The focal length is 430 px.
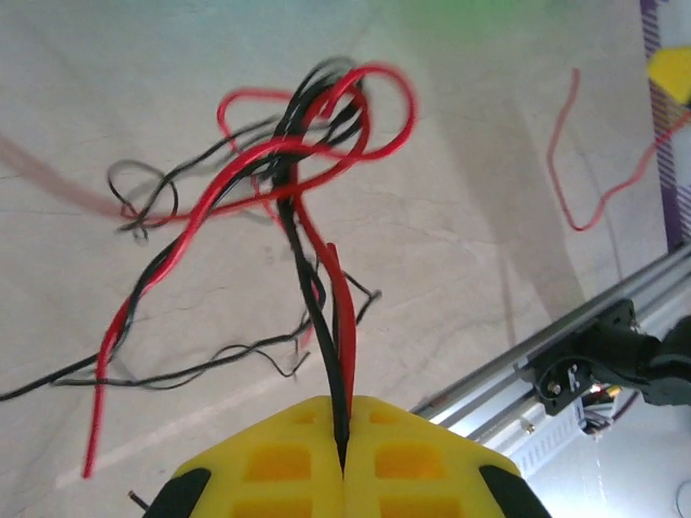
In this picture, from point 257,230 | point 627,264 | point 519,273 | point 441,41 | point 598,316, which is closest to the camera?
point 257,230

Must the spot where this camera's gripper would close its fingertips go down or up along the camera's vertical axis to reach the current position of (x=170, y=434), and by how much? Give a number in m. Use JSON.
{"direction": "down", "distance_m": 0.076}

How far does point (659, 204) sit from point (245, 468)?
0.71 metres

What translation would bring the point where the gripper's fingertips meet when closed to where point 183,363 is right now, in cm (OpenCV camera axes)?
(-10.1, 3.1, 17.9)

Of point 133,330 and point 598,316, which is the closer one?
point 133,330

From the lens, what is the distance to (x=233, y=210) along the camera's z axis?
281mm

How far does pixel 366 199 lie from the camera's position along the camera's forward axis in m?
0.34

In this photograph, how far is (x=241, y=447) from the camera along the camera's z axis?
0.229 ft

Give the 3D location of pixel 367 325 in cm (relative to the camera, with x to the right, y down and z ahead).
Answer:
(2.3, 5.2, 34.3)

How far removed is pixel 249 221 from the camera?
292 millimetres

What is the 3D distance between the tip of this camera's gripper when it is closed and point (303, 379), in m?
0.23

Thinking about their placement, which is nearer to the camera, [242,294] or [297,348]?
[242,294]

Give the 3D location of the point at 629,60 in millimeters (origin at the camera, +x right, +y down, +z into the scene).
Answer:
(377, -259, 544)

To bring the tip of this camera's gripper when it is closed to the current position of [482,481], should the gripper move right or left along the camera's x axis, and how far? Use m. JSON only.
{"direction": "right", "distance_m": 0.020}

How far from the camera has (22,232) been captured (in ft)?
0.75

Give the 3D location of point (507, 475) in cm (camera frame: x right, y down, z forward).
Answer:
(2.5, 3.1, 6.1)

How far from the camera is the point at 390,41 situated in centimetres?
35.0

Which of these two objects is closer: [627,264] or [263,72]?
[263,72]

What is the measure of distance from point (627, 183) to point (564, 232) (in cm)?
15.5

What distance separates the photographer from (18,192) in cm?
22.7

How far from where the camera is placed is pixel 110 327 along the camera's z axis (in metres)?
0.25

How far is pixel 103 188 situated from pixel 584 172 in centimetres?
49.9

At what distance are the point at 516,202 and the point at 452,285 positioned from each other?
0.399ft

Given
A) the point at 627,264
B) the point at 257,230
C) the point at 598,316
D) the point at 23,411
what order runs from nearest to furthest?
the point at 23,411, the point at 257,230, the point at 598,316, the point at 627,264

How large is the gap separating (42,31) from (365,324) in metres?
0.28

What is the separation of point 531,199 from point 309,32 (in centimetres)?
28.2

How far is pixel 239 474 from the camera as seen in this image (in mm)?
63
